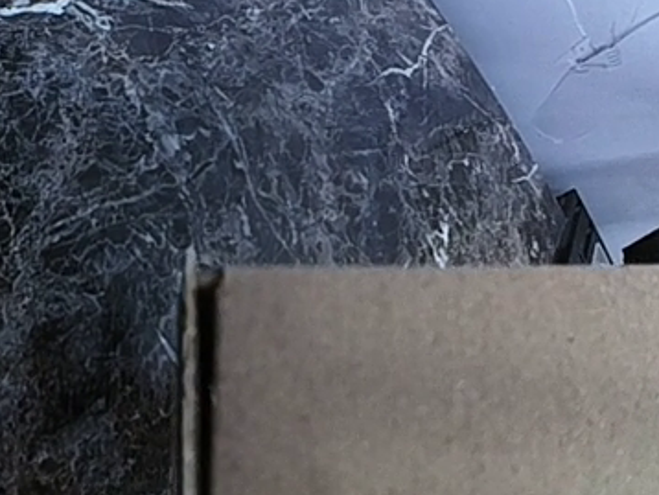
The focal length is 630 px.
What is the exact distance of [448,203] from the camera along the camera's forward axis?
0.45 meters

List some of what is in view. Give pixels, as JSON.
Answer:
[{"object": "cardboard panel", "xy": [505, 460]}]

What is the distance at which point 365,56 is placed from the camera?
44.4 cm

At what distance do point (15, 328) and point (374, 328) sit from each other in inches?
7.04

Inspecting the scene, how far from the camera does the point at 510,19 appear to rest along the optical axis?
643 millimetres

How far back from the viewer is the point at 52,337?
0.664ft

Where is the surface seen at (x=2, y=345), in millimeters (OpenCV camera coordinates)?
(-107, 34, 187)

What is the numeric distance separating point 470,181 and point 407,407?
1.505ft

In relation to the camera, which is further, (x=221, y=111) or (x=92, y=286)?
(x=221, y=111)

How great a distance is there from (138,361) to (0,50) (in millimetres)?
139

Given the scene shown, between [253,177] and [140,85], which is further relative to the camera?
[253,177]

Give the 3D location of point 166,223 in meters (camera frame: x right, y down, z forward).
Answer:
(-0.068, -0.010, 0.258)

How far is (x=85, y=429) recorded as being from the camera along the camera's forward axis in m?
0.20

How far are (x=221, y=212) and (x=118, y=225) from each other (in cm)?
5.7

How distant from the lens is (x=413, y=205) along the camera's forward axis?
1.347 ft

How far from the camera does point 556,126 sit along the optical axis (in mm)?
686

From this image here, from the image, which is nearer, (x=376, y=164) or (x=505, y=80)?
(x=376, y=164)

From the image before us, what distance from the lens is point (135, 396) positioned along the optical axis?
21.8 centimetres
